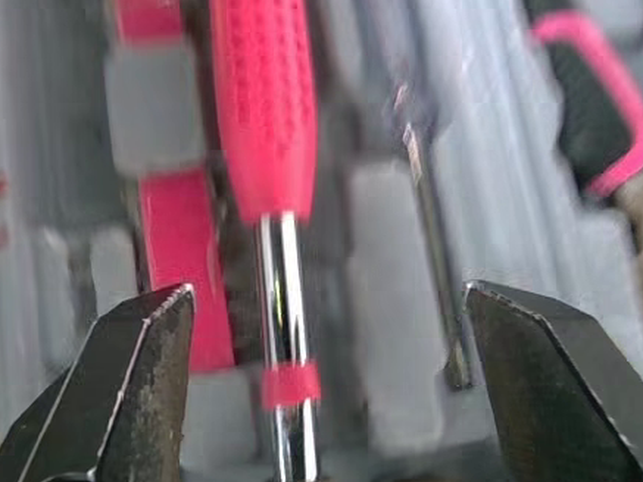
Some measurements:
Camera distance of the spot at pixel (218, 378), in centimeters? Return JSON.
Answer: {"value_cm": 12.5}
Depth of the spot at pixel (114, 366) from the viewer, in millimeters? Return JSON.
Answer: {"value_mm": 66}
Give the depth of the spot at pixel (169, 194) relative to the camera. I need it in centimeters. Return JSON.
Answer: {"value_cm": 13.0}
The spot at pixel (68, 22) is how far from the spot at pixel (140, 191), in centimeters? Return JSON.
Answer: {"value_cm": 5.4}
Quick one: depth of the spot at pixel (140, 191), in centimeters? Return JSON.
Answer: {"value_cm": 13.0}
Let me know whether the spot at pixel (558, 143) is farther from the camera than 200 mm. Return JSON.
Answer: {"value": false}
